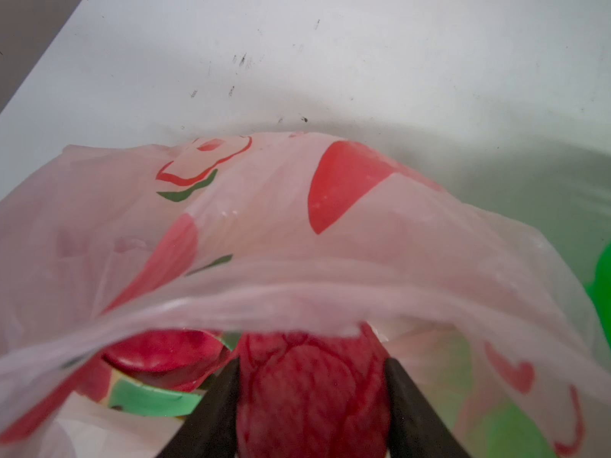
<question>Am I right that the bumpy red fruit at (x=304, y=408) is closer to the camera than the surface at (x=335, y=95), or not? (yes/no)</question>
<answer>Yes</answer>
<question>Estimate the distance between the camera and the bag at (x=162, y=353).</question>
<answer>0.142m</answer>
<question>How far does the camera sit from the surface at (x=138, y=17)?</question>
<answer>0.303m</answer>
<question>What's the depth of the surface at (x=181, y=38) in this frame?</question>
<answer>0.288m</answer>
<question>Depth order question: does the surface at (x=436, y=103) come after the surface at (x=218, y=444) going away from the camera? (yes/no)</question>
<answer>Yes</answer>
